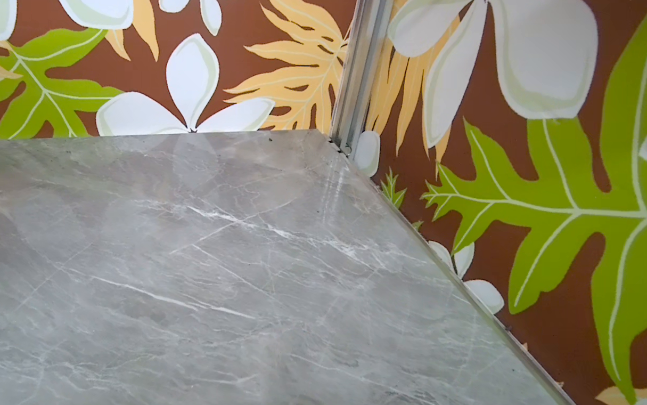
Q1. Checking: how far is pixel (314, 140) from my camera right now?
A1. roughly 497 millimetres

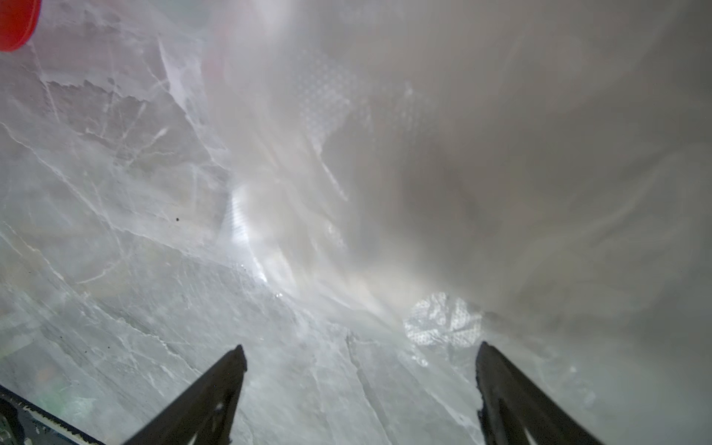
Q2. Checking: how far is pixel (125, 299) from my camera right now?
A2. roughly 184 millimetres

